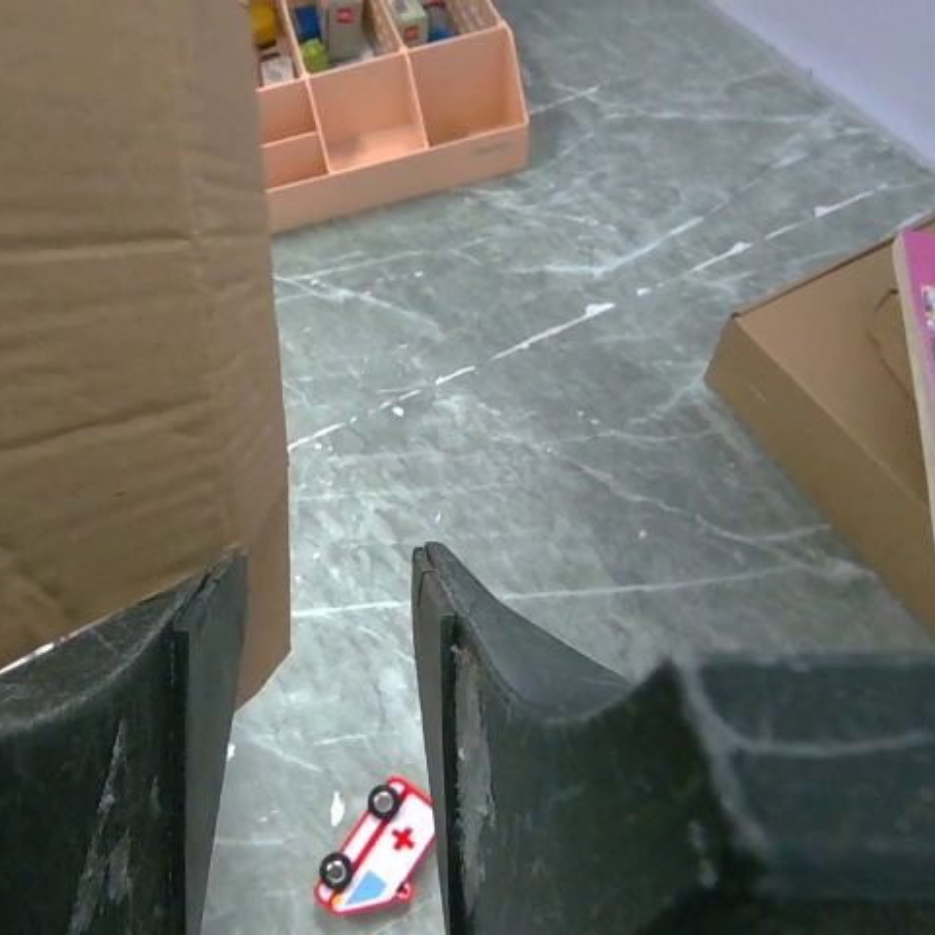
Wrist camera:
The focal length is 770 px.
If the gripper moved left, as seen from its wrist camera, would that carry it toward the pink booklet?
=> no
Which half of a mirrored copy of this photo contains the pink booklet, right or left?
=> left
